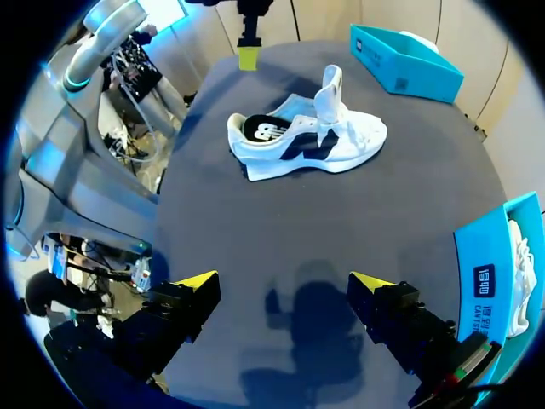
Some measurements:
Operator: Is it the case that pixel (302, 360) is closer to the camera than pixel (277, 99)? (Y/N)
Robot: Y
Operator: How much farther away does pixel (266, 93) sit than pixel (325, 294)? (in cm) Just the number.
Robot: 19.3
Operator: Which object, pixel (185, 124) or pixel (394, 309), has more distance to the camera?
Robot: pixel (185, 124)
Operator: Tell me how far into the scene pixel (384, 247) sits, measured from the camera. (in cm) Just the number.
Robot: 25.2
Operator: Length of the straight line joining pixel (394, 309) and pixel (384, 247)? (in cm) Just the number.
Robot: 21.4
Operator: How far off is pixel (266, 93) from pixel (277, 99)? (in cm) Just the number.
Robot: 5.3
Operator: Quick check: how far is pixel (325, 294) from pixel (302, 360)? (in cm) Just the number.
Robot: 12.2
